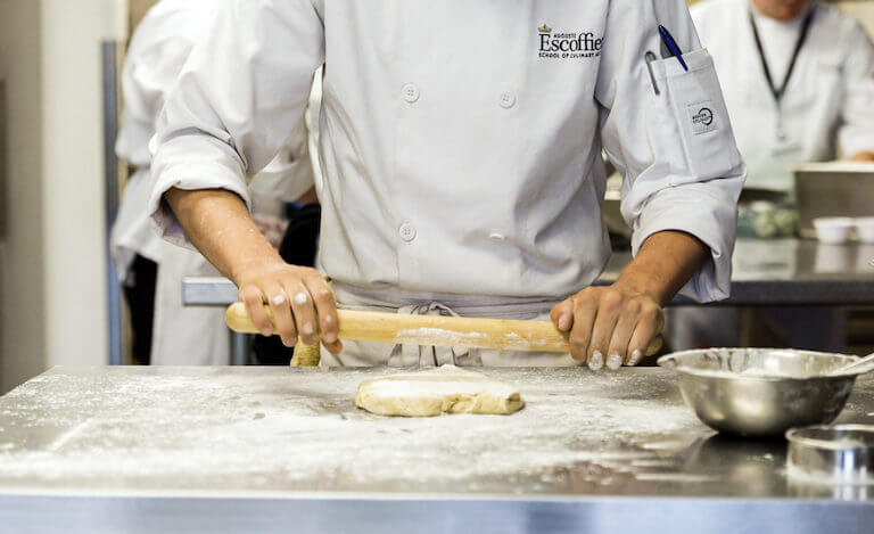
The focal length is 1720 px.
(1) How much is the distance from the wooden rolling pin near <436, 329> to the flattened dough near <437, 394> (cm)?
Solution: 16.2 cm.
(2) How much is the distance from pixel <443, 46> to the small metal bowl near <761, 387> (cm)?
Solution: 69.0 cm.
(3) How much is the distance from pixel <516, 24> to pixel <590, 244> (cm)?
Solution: 30.0 cm.
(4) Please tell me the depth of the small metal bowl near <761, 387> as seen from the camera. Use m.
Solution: 1.648 m.
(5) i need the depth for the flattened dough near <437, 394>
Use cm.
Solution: 177.5 cm.
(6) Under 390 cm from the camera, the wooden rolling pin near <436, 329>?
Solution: Yes.
